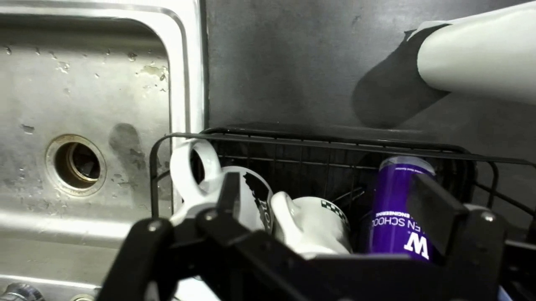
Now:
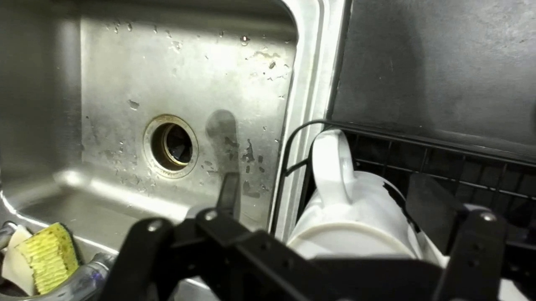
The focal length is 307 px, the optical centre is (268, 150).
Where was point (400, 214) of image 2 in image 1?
[248, 198]
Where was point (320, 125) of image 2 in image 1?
[200, 131]
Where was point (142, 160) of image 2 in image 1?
[48, 183]
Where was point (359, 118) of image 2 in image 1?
[231, 120]
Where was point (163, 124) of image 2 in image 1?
[65, 144]
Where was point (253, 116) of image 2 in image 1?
[153, 125]
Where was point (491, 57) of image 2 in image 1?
[317, 63]
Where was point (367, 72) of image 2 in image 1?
[230, 82]
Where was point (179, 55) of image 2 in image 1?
[68, 75]
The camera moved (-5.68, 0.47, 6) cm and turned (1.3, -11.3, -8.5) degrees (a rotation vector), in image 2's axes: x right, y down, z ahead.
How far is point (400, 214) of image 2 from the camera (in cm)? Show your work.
Match in image 1: (248, 198)
Lens distortion: small
Corrected for the turn = (248, 198) rotated by (-1.3, 11.3, 8.5) degrees = (301, 206)
Disparity in x = 301 − 400 = -99 px
Pixels from centre = 301 − 268 = 33 px
Depth = (focal length × move right − pixels from centre × move ahead) / disparity = (307 × (-5.68) − 33 × 6) / (-99) = (-1743.76 − 198) / (-99) = -1941.76 / (-99) = 19.6 cm
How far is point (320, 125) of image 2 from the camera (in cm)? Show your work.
Match in image 1: (200, 131)
Lens distortion: small
Corrected for the turn = (200, 131) rotated by (-1.3, 11.3, 8.5) degrees = (264, 133)
Disparity in x = 264 − 320 = -56 px
Pixels from centre = 264 − 268 = -4 px
Depth = (focal length × move right − pixels from centre × move ahead) / disparity = (307 × (-5.68) − (-4) × 6) / (-56) = (-1743.76 − (-24)) / (-56) = -1719.76 / (-56) = 30.7 cm
